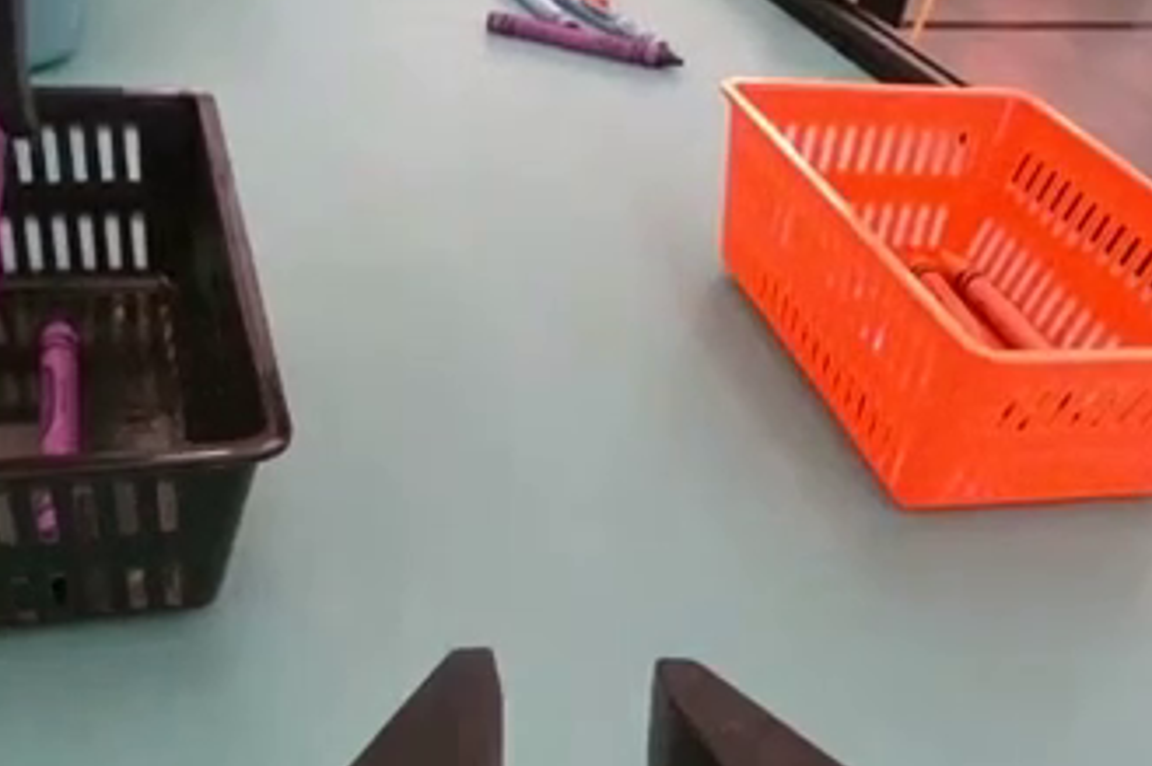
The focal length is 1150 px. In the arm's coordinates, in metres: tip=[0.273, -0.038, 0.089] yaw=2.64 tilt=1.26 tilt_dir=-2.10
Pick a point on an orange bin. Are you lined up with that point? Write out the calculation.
Orange bin: pixel (891, 176)
Going straight down, the gripper lands: below the image
Gap right in the image ≈ 0.129 m
Gap up in the image ≈ 0.290 m
Image right, in the arm's axes = (cos(yaw), sin(yaw)) = (cos(2.64), sin(2.64)) = (-0.877, 0.481)
Image up, in the arm's axes = (-sin(yaw), cos(yaw)) = (-0.481, -0.877)
Move = gap right × image right + gap up × image up = 0.129 × (-0.877, 0.481) + 0.290 × (-0.481, -0.877) = (-0.253, -0.192) m
Goal = tip + move = (0.273, -0.038) + (-0.253, -0.192) = (0.020, -0.230) m
Length of the move = √((-0.253)² + (-0.192)²) = 0.318 m
Lined up (within 0.02 m)? 0.318 ≥ 0.02, so no
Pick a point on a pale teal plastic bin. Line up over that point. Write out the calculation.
Pale teal plastic bin: pixel (57, 1)
Going straight down, the gripper lands: below the image
Gap right in the image ≈ -0.160 m
Gap up in the image ≈ 0.364 m
Image right, in the arm's axes = (cos(yaw), sin(yaw)) = (cos(2.64), sin(2.64)) = (-0.877, 0.481)
Image up, in the arm's axes = (-sin(yaw), cos(yaw)) = (-0.481, -0.877)
Move = gap right × image right + gap up × image up = -0.160 × (-0.877, 0.481) + 0.364 × (-0.481, -0.877) = (-0.035, -0.396) m
Goal = tip + move = (0.273, -0.038) + (-0.035, -0.396) = (0.238, -0.434) m
Length of the move = √((-0.035)² + (-0.396)²) = 0.398 m
Lined up already (within 0.02 m)? 0.398 ≥ 0.02, so no
